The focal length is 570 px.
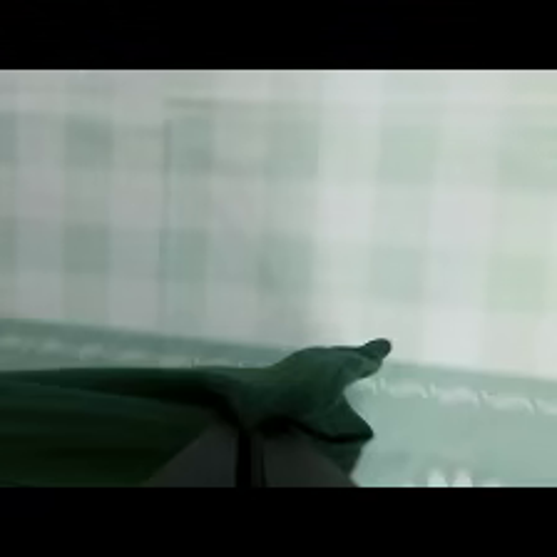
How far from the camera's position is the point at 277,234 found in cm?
43.2

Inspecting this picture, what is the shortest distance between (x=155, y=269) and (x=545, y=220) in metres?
0.287

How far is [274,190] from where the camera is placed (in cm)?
42.7

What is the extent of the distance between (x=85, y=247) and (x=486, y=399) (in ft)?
1.074

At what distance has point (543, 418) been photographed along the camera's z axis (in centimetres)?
41.3

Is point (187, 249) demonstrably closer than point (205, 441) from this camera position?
No

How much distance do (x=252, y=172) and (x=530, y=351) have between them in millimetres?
241

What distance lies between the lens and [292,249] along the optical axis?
0.432m

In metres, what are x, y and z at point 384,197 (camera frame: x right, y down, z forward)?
(0.104, -0.082, 0.418)

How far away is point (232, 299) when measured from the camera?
0.444 metres

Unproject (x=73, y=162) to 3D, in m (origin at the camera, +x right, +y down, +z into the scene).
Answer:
(-0.132, -0.115, 0.447)

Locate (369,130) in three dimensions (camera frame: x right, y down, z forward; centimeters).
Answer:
(9.2, -13.0, 41.3)

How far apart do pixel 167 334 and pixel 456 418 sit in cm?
22.9

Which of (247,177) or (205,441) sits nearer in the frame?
(205,441)

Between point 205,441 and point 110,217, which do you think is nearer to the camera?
point 205,441

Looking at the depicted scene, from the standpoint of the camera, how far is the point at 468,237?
0.410 m

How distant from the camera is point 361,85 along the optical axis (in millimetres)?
407

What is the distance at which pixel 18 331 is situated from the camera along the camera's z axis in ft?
1.544

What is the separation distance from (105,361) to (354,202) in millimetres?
234

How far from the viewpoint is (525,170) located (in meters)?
0.399

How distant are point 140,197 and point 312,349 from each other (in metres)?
0.178
